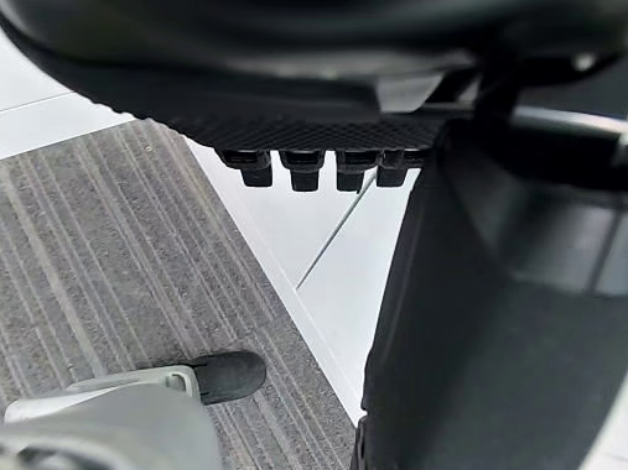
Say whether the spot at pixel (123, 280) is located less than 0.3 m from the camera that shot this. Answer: nope
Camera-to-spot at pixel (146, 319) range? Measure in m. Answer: Approximately 0.578 m.
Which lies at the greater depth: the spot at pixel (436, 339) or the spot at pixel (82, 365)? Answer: the spot at pixel (82, 365)
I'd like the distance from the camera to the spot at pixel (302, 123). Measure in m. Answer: It's roughly 0.064 m from the lens.
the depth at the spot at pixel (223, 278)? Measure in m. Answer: Maybe 0.626 m.
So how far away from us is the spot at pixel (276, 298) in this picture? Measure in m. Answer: 0.632 m or so.
